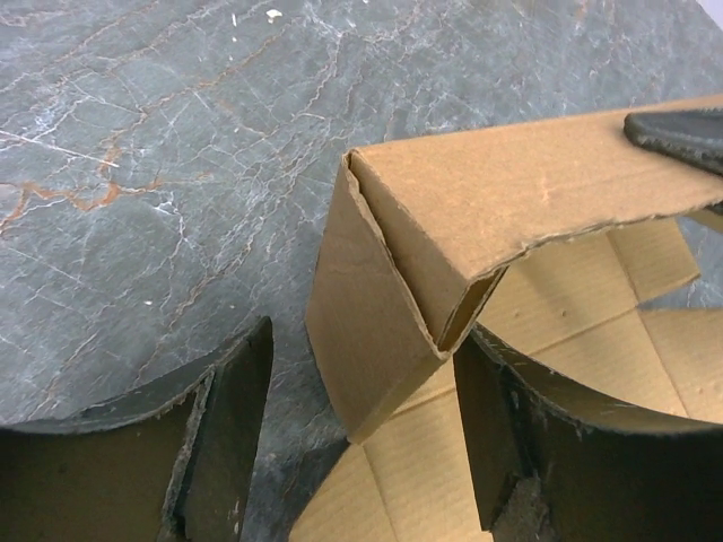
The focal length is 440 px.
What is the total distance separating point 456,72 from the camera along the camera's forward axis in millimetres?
274

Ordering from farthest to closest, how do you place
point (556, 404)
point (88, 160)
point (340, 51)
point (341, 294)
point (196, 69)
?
1. point (340, 51)
2. point (196, 69)
3. point (88, 160)
4. point (341, 294)
5. point (556, 404)

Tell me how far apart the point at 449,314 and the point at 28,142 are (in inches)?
6.68

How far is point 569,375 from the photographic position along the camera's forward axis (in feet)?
0.691

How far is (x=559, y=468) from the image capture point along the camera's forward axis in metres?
0.068

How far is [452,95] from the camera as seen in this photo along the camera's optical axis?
0.265 meters

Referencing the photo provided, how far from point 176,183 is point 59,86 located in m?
0.059

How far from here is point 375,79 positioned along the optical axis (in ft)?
0.800

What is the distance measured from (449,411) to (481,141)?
0.369ft

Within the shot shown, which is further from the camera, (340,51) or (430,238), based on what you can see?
(340,51)

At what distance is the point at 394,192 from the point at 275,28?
0.593 feet

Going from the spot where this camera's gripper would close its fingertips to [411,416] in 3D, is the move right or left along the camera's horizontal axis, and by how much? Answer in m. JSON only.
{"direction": "right", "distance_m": 0.020}

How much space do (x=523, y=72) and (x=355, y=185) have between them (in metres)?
0.254

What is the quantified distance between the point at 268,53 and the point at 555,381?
206 millimetres

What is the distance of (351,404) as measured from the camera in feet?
0.482

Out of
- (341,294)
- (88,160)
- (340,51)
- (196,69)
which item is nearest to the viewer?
(341,294)

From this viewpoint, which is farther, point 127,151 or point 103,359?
point 127,151

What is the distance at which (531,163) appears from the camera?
0.112 meters

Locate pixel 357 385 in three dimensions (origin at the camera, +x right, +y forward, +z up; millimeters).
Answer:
(-3, 137, -35)

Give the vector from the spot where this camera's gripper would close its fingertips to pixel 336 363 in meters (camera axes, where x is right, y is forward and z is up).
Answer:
(-0.009, 0.001, -0.011)

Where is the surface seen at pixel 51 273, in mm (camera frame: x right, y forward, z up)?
(-108, 149, -1)

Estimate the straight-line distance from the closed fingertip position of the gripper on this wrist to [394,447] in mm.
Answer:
53

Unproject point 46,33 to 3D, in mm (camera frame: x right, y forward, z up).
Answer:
(-131, 179, 98)

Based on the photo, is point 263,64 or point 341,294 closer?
point 341,294

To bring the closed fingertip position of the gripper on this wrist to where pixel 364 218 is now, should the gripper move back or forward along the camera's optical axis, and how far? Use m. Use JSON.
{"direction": "back", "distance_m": 0.046}

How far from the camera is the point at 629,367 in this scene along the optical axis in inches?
8.79

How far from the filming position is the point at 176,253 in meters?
0.169
